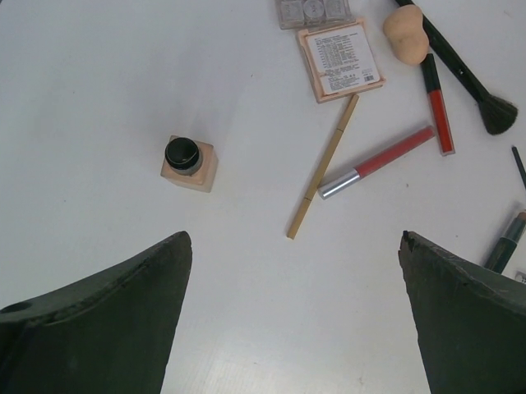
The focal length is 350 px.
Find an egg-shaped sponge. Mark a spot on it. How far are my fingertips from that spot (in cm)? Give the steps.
Where the fingertips would meet: pixel (294, 240), depth ≈ 14.9 cm
Egg-shaped sponge: pixel (405, 33), depth ≈ 33.1 cm
Ahead = object depth − fingertip depth = 33.1 − 14.9 = 18.2 cm
Right of the fingertips ≈ 10.2 cm
Down from the fingertips ≈ -17.4 cm
Straight-line distance = √(ahead² + right² + down²) = √(18.2² + 10.2² + (-17.4)²) = 27.2 cm
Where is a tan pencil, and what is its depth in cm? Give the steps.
Position in the image: (323, 164)
Edges: (289, 237), (356, 95)
Apparent size = √((356 − 289)² + (237 − 95)²) = 157 px
Real size ≈ 15.3 cm
Distance = focal length × real size / apparent size = 350 × 15.3 / 157 = 34.1 cm
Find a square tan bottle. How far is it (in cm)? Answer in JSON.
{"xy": [186, 162], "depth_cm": 22.9}
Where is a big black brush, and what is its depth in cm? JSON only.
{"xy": [458, 70], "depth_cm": 35.8}
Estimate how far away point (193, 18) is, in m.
0.329
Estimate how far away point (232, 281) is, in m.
0.317
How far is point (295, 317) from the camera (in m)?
0.323
